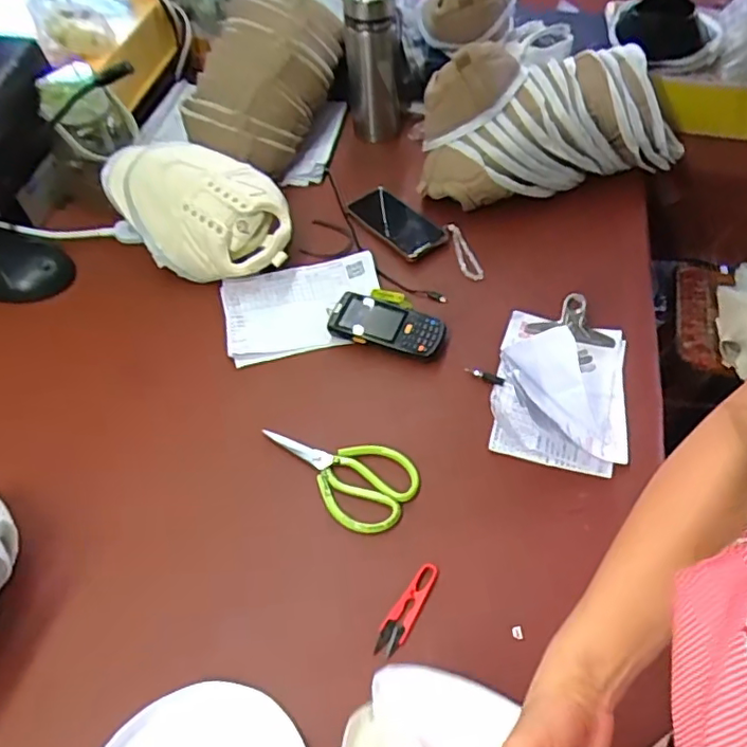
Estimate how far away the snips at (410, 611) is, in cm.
63.2
